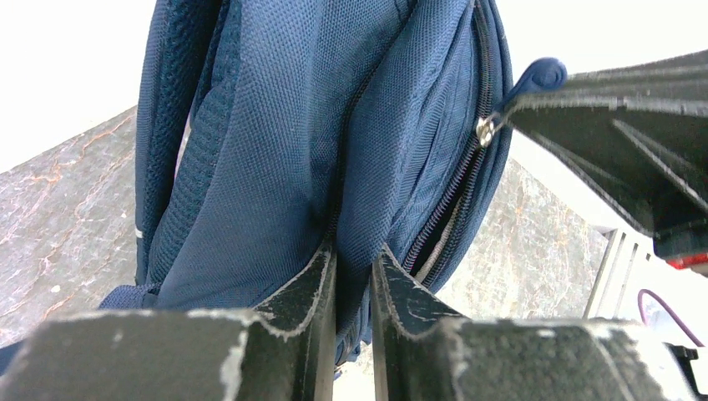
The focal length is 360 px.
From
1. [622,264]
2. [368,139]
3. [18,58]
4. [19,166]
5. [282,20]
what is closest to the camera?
[282,20]

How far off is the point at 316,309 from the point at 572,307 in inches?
24.84

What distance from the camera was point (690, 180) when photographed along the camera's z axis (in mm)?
127

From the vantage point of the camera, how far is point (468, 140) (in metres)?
0.15

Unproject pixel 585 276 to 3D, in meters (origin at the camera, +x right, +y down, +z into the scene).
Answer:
(0.391, 0.129, 0.619)

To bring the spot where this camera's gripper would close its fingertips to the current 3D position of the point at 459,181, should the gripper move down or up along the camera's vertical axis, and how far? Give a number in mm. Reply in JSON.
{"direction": "up", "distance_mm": 27}

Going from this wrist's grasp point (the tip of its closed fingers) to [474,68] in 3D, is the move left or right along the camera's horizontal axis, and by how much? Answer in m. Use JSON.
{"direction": "right", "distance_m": 0.045}

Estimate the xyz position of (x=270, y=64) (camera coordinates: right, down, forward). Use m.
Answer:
(-0.021, -0.033, 0.086)

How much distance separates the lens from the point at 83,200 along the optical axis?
417 millimetres

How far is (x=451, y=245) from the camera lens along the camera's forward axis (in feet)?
0.48

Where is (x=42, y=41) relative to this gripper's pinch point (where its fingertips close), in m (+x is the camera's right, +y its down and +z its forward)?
(-0.331, -0.187, 0.226)

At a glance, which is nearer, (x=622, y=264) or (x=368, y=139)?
(x=368, y=139)

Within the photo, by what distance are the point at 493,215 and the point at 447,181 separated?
51.0 centimetres

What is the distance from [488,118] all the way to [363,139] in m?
0.07

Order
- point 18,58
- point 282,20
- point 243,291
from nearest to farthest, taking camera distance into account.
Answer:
point 282,20 → point 243,291 → point 18,58

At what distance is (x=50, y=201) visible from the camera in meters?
0.41

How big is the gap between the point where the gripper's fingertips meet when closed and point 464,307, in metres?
0.42

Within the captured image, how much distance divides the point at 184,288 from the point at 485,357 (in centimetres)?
12.0

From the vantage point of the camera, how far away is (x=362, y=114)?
10.6cm

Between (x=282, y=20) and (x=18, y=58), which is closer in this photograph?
(x=282, y=20)

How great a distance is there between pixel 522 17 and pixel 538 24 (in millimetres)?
28

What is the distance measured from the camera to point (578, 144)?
0.459 feet

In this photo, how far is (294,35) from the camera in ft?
0.28

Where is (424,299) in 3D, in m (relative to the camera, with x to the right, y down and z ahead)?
(0.015, 0.023, 0.084)

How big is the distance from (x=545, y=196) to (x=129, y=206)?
2.198 ft

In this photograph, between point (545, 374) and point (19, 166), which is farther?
point (19, 166)

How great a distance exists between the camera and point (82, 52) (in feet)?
1.36
